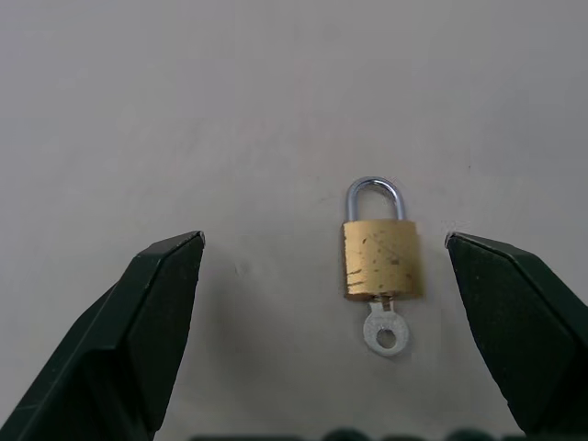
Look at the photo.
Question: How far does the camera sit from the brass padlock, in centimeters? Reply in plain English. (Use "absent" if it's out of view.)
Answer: About 11.0 cm.

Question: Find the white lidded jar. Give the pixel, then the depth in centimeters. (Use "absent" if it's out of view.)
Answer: absent

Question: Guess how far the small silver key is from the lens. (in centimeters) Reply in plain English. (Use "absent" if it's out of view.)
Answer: Its depth is about 10.7 cm.

